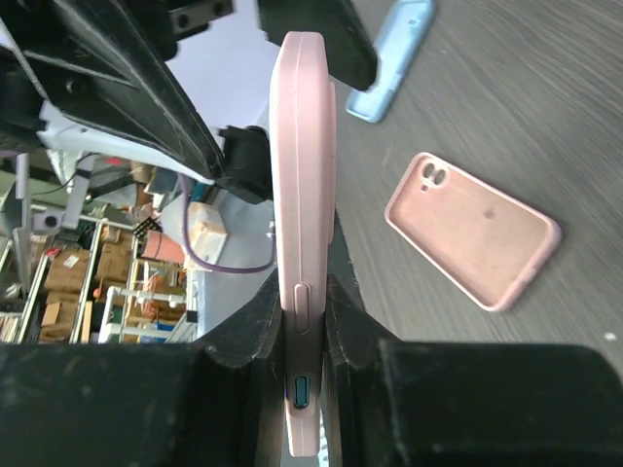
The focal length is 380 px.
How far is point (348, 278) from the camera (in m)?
0.45
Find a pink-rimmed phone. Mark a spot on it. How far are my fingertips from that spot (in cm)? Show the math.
Where the fingertips would meet: pixel (305, 279), depth ≈ 14.9 cm
Pink-rimmed phone: pixel (302, 88), depth ≈ 7.4 cm
Forward = object depth − fingertip depth = 7.4 − 14.9 = -7.5 cm
Right of the fingertips ≈ 0.1 cm
Down from the fingertips ≈ -4.6 cm
Distance = √(forward² + right² + down²) = √((-7.5)² + 0.1² + (-4.6)²) = 8.8 cm
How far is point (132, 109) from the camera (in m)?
0.14
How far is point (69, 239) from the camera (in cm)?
381.3
